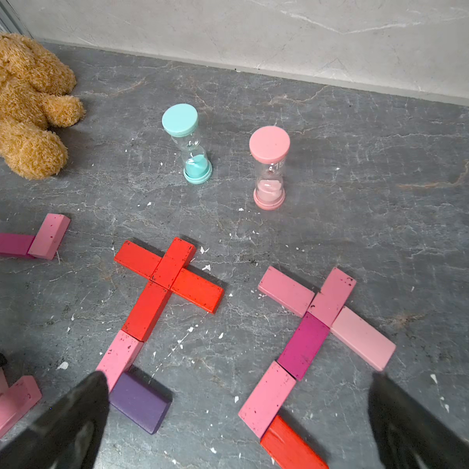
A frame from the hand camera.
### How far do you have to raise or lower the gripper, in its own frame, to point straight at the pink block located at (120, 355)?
Shift 0.153 meters down.

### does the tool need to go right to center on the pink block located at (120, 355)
No.

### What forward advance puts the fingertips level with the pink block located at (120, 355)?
Around 0.141 meters to go.

